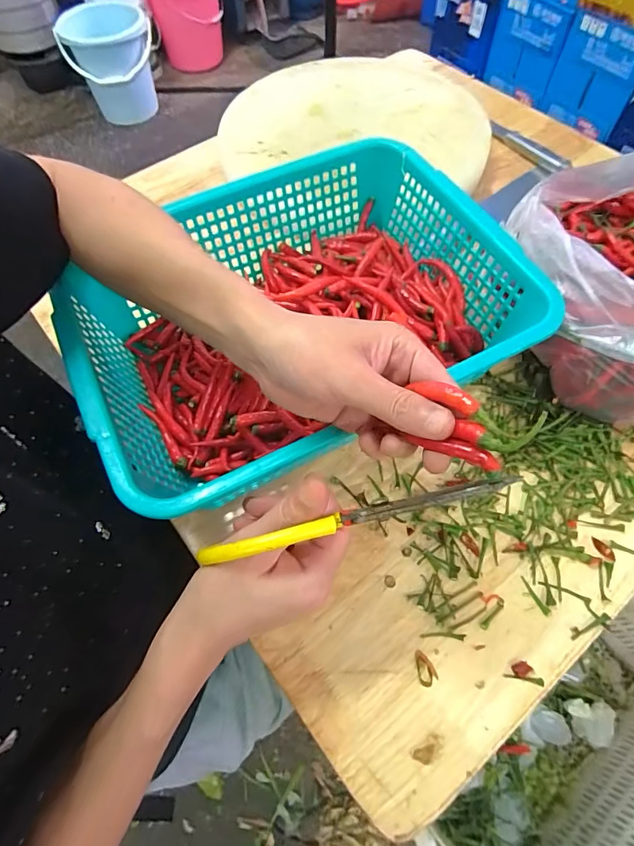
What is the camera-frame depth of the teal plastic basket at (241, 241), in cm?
43.2
